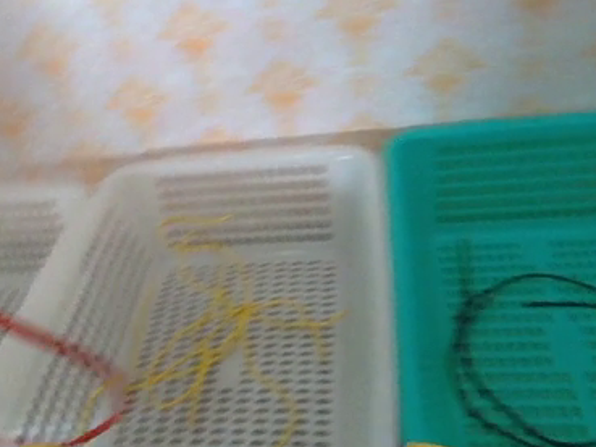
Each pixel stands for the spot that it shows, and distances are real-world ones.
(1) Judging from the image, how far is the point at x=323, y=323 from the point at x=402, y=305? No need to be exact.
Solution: about 14 cm
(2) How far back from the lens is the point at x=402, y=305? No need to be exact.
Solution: about 42 cm
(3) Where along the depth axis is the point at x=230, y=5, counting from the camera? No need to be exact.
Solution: about 54 cm
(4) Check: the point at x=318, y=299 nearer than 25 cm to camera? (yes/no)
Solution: no
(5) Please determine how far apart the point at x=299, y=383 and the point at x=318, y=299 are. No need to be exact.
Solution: about 9 cm
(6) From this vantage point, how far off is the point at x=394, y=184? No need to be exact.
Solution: about 53 cm
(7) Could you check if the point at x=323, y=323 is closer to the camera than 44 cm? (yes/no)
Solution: no
